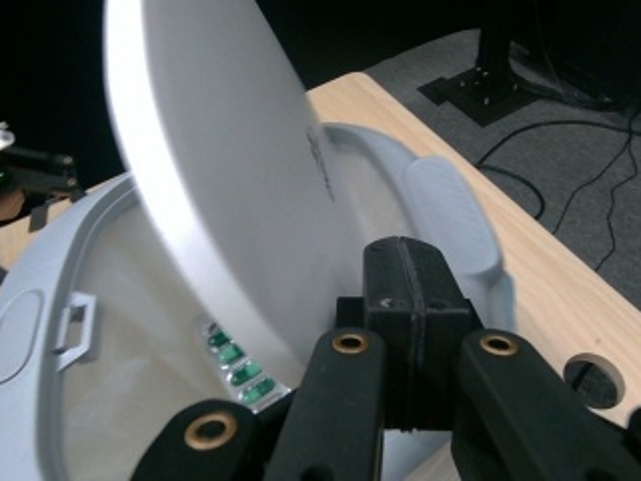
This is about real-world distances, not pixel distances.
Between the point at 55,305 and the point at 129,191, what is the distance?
7.6 centimetres

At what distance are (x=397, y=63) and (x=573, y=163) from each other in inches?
35.19

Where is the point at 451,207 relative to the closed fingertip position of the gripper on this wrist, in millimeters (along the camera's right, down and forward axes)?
(39, -21, 71)

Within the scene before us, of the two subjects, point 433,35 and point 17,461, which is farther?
point 433,35

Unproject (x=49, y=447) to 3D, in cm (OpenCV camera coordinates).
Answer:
(-9.7, 7.5, 16.3)

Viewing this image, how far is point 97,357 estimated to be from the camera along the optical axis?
0.19m

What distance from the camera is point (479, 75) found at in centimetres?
162.0

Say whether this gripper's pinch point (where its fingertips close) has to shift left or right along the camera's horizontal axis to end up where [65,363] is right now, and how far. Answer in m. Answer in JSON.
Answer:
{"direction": "left", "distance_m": 0.120}

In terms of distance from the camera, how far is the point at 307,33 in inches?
47.79

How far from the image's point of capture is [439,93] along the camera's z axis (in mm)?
1709

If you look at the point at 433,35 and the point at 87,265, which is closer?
the point at 87,265

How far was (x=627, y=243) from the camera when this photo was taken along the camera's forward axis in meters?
1.20

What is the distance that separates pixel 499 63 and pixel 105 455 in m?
1.73

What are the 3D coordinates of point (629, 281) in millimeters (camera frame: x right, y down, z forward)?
(856, 114, 1133)

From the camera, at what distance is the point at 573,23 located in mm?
1331

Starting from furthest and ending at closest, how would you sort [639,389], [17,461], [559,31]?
[559,31]
[639,389]
[17,461]

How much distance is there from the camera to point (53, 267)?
0.20 meters

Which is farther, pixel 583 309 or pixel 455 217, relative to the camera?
pixel 583 309

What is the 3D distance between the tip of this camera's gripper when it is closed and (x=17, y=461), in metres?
0.15

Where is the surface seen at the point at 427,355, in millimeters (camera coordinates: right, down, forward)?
(19, 21, 76)

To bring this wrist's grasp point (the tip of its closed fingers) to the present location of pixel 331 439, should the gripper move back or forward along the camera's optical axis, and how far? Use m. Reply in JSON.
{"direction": "back", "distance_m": 0.060}

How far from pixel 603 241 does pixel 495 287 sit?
1305 millimetres

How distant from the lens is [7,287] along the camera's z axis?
20.9cm

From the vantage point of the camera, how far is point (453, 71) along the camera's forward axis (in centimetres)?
181.4

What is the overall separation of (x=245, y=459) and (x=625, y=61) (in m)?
1.70

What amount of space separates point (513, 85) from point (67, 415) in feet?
5.88

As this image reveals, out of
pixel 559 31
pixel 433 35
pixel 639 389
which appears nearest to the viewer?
pixel 639 389
